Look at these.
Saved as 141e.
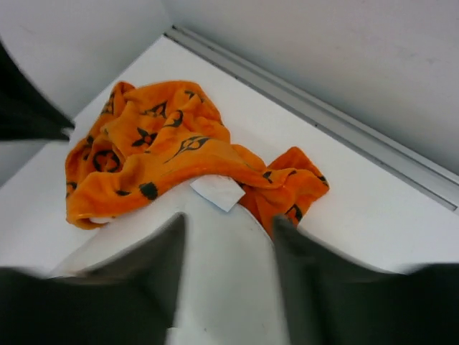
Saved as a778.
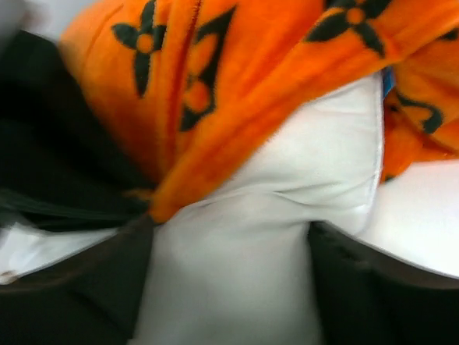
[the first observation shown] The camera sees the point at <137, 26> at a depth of 75.2 centimeters.
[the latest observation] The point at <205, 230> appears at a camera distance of 13.4 centimeters.
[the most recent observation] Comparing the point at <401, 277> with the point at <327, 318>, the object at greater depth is the point at <327, 318>.
